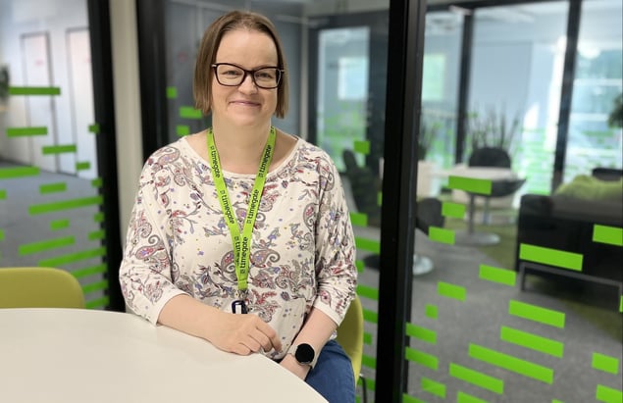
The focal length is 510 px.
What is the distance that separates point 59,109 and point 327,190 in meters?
1.81

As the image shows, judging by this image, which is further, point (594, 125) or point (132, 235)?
point (594, 125)

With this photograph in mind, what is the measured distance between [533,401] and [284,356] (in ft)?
4.38

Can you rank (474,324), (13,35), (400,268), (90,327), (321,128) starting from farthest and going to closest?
(321,128)
(474,324)
(13,35)
(400,268)
(90,327)

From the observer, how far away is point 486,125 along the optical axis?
408 centimetres

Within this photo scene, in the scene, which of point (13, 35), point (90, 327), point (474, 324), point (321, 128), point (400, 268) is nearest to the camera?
point (90, 327)

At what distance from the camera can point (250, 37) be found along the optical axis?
4.59ft

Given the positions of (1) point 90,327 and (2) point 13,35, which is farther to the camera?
(2) point 13,35

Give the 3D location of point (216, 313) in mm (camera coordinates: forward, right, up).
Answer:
(1265, -234, -275)

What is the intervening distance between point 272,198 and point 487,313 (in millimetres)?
2016

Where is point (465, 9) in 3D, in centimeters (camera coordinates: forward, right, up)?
(502, 150, 188)

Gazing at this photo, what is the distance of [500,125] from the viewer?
3.96 metres

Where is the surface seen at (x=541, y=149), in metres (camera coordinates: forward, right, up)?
(3.06, 1.37, 0.31)

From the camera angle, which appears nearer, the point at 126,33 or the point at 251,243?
the point at 251,243

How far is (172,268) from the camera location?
4.82 ft

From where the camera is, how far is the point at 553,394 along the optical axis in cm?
219

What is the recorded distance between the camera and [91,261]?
9.55ft

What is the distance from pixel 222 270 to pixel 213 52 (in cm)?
60

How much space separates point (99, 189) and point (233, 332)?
2.04m

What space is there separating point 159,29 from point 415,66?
156cm

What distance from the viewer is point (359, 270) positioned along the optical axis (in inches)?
87.4

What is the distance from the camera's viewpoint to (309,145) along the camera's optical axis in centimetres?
160

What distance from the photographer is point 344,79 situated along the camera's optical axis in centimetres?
456
